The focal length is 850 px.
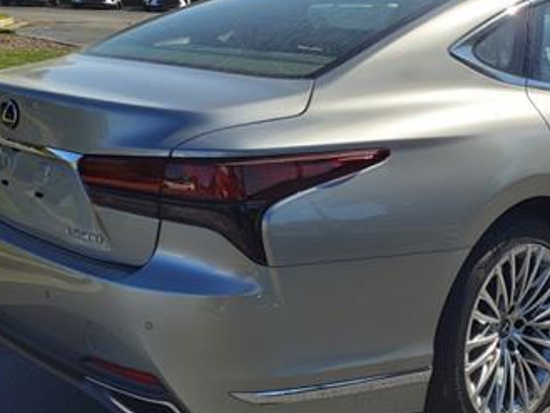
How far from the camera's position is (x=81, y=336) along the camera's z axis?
2497mm

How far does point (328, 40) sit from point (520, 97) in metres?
0.68

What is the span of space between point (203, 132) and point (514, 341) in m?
1.34

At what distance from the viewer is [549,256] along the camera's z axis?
2.86m

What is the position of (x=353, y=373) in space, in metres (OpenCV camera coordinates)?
(0.22, 0.47, 2.45)

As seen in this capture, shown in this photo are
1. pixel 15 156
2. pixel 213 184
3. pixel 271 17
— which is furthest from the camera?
pixel 271 17

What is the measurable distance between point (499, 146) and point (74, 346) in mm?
1390

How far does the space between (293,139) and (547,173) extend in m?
0.96

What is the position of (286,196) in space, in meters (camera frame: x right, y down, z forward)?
(0.03, -0.03, 2.25)

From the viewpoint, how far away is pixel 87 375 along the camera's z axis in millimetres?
2508

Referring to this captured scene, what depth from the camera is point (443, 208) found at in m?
2.47

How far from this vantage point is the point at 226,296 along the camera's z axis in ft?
7.34

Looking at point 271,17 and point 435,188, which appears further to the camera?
point 271,17

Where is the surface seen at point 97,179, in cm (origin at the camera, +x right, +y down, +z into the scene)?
(-48, -8, 241)

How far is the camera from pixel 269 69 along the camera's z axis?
107 inches

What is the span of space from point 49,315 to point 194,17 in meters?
1.50

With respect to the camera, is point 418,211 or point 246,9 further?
point 246,9

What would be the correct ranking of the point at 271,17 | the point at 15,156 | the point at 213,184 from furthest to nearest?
the point at 271,17
the point at 15,156
the point at 213,184

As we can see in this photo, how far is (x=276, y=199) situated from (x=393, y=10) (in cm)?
109

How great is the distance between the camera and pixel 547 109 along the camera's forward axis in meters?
2.83

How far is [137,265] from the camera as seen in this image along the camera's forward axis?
235 centimetres

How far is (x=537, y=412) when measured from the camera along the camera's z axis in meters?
2.98
